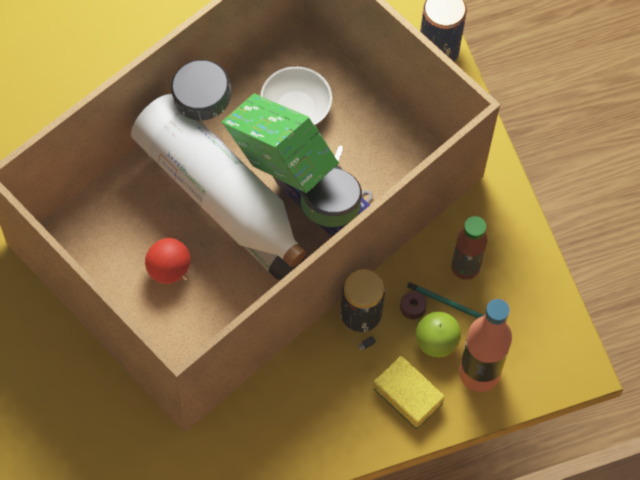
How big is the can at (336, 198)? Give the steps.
True size ≈ 8.7 cm
Edge pixels: (309, 218), (359, 183)
Size in the image = sqrt((359 - 309)^2 + (218 - 183)^2) = 61 px
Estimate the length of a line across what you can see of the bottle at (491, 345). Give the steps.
True size ≈ 5.7 cm
Edge pixels: (467, 339), (508, 350)
Size in the image = sqrt((508 - 467)^2 + (350 - 339)^2) = 42 px
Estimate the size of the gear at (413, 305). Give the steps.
True size ≈ 4.2 cm
Edge pixels: (413, 291), (413, 319)
Size in the image = 319 - 291 = 28 px
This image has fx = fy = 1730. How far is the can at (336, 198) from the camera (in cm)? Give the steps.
Depth = focal length * true size / size in the image = 1730 * 8.7 / 61 = 246.7 cm
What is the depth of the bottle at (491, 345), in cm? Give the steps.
Depth = focal length * true size / size in the image = 1730 * 5.7 / 42 = 234.8 cm
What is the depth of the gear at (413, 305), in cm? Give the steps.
Depth = focal length * true size / size in the image = 1730 * 4.2 / 28 = 259.5 cm
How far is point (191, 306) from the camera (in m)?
2.52
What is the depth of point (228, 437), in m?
2.44
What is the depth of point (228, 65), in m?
2.66
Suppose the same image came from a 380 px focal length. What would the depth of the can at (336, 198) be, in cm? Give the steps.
Depth = focal length * true size / size in the image = 380 * 8.7 / 61 = 54.2 cm
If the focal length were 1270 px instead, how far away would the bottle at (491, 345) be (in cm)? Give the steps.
Depth = focal length * true size / size in the image = 1270 * 5.7 / 42 = 172.4 cm
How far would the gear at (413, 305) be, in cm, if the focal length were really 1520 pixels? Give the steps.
Depth = focal length * true size / size in the image = 1520 * 4.2 / 28 = 228.0 cm
